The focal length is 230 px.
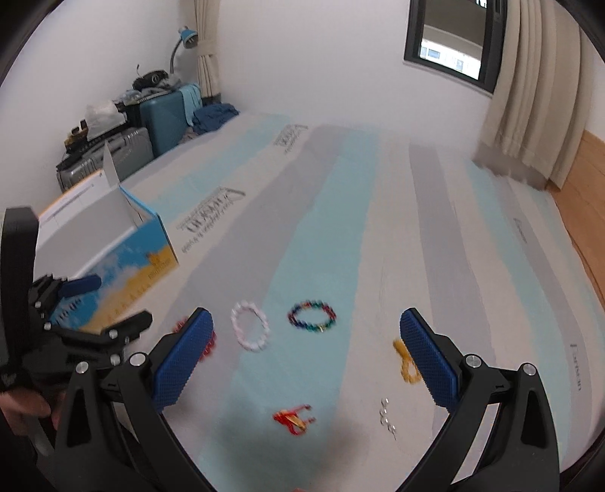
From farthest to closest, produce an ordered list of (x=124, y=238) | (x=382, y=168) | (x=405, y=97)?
(x=405, y=97)
(x=382, y=168)
(x=124, y=238)

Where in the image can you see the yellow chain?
(405, 362)

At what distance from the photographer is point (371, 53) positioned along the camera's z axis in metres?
0.77

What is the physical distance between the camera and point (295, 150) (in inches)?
33.81

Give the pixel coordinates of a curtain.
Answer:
[536,87]

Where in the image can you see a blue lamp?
(187, 36)

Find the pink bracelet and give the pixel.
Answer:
(250,331)

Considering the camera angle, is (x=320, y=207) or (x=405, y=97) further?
(x=405, y=97)

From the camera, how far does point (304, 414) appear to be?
0.808 feet

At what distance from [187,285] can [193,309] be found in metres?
0.05

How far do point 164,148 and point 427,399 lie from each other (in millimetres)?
1269

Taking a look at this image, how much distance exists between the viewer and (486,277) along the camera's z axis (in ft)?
1.46

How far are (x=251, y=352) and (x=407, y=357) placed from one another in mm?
233

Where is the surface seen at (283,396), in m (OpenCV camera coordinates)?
(-0.034, 0.198, 0.263)

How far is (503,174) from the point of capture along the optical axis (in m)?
0.91

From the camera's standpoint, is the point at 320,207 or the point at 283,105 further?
the point at 283,105

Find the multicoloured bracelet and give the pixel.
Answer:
[311,316]

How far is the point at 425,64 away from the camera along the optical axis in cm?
73.1

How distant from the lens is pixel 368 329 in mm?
345

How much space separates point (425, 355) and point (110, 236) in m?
0.63

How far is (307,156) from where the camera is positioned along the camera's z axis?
2.693 feet

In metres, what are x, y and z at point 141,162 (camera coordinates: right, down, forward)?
(-0.746, -0.380, 0.797)
